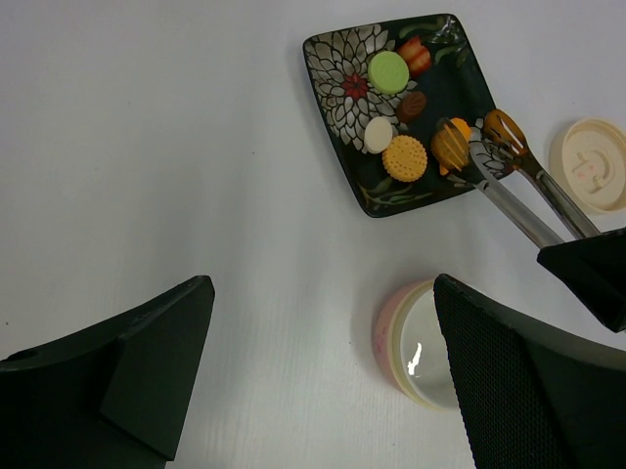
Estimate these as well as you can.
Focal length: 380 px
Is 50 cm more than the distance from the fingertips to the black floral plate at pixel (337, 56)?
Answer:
Yes
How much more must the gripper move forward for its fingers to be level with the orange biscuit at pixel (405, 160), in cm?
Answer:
About 22.0 cm
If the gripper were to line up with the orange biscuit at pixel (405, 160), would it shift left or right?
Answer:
Right
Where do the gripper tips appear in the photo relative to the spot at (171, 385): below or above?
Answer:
Above
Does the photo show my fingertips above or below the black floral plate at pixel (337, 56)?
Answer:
Below
